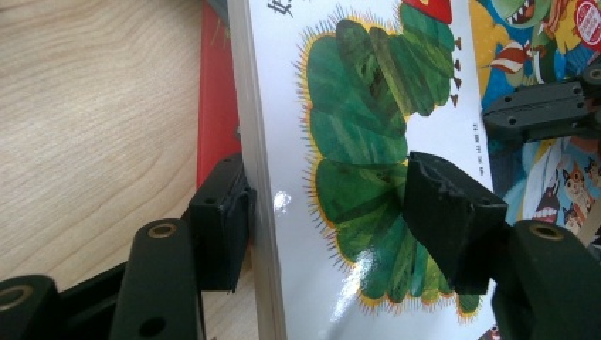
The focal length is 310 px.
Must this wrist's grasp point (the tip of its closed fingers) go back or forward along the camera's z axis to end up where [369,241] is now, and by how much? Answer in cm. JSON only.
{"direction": "back", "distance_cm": 1.9}

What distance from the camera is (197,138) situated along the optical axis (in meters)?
0.141

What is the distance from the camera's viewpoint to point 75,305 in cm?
6.1

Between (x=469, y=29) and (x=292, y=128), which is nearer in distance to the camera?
(x=292, y=128)

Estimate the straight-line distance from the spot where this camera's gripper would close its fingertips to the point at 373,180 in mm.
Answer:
20

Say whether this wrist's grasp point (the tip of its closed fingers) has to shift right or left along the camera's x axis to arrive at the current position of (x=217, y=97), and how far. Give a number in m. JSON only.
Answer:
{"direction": "left", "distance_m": 0.046}

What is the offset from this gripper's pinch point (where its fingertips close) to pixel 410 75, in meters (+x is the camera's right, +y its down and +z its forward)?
(0.031, -0.037, 0.004)

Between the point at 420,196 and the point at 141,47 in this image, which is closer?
the point at 420,196

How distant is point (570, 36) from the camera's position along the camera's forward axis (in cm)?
20.7

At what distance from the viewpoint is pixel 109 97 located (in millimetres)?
129

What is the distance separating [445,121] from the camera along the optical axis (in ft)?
0.425

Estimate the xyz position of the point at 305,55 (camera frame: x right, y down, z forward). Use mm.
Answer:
(1, -33, 88)

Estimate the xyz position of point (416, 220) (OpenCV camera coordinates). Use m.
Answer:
(0.034, 0.015, 0.092)

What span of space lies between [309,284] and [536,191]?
178mm

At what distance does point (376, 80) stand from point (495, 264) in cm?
6.3

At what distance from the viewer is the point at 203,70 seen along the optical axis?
13.4 cm

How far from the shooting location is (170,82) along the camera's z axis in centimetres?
13.8

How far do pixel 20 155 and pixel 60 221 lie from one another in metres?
0.029

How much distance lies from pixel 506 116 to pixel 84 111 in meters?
0.190

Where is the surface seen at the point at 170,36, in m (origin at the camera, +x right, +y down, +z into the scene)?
(-0.059, -0.061, 0.139)

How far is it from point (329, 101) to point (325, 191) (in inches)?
1.05

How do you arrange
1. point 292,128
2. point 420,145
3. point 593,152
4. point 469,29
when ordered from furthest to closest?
point 593,152 > point 469,29 > point 420,145 > point 292,128

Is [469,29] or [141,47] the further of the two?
[469,29]

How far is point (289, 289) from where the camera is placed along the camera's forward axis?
0.259ft

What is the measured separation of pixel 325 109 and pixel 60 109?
4.29 inches

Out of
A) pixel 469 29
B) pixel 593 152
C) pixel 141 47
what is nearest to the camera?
pixel 141 47

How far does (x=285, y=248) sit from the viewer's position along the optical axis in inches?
3.13
